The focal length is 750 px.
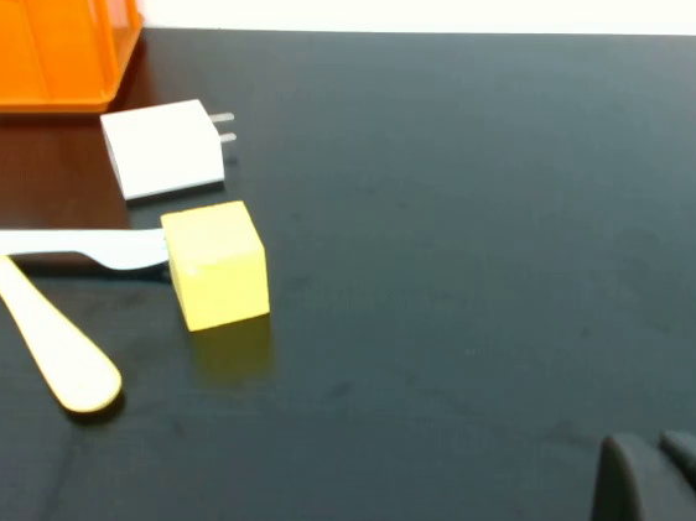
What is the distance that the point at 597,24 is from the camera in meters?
0.573

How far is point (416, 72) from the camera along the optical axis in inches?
20.24

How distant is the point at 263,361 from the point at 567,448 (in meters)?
0.123

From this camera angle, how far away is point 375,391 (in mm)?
295

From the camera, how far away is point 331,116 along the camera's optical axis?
1.526 ft

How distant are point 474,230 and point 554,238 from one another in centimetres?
3.9

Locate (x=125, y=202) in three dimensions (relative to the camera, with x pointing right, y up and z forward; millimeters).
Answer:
(-114, 30, 390)

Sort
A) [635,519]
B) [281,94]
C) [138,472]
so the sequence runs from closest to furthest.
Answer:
[635,519], [138,472], [281,94]

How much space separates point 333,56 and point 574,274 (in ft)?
0.846

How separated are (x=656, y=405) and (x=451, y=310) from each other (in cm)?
9.1

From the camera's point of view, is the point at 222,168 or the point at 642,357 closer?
the point at 642,357

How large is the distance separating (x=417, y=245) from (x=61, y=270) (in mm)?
167

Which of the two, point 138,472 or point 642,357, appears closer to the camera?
point 138,472

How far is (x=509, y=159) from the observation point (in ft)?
1.417

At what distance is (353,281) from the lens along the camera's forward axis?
346 mm

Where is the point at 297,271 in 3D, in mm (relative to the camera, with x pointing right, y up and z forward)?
(-23, -5, 351)

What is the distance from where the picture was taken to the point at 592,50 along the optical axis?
54.7cm

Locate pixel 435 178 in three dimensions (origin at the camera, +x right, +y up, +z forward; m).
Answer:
(0.048, 0.045, 0.414)

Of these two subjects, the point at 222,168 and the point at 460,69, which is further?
the point at 460,69

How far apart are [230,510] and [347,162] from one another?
22.5 cm

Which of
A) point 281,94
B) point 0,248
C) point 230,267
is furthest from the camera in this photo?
point 281,94

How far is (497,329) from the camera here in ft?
1.060

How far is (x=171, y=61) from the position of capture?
1.696ft
